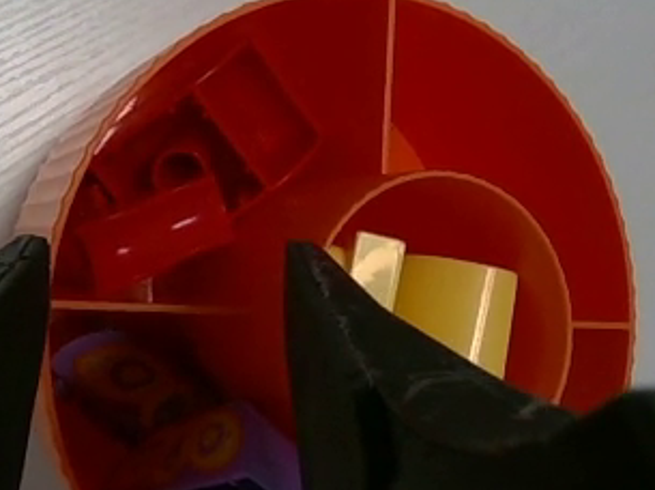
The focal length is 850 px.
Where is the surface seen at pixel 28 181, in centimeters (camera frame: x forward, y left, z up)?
(24.5, 9.0, 1.9)

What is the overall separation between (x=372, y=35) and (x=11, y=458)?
0.12 m

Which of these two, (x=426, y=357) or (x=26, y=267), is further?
(x=26, y=267)

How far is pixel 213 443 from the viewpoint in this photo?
0.555ft

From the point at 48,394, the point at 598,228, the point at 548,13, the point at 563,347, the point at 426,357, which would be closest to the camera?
the point at 426,357

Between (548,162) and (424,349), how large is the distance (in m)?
0.14

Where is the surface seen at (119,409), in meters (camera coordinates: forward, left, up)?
(0.184, 0.046, -0.036)

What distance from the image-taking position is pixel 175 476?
0.568ft

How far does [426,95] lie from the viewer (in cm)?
21.5

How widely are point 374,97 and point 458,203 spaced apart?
31 millimetres

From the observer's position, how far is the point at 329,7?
18.7cm

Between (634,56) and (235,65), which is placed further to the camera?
(634,56)

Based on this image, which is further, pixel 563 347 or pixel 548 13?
pixel 548 13

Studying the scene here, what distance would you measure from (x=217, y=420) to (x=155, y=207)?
0.05m

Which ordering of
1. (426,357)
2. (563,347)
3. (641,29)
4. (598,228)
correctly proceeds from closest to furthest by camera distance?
(426,357)
(563,347)
(598,228)
(641,29)

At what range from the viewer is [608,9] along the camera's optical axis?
35.4 centimetres

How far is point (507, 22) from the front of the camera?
1.083 feet

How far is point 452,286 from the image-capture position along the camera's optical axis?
0.631 feet

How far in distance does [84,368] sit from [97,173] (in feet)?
0.14

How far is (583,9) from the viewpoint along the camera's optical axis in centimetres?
34.8

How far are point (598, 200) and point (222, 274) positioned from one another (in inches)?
3.93

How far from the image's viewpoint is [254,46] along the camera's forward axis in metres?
0.19

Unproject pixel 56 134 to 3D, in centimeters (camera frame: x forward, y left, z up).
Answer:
(24.7, 8.2, 3.3)
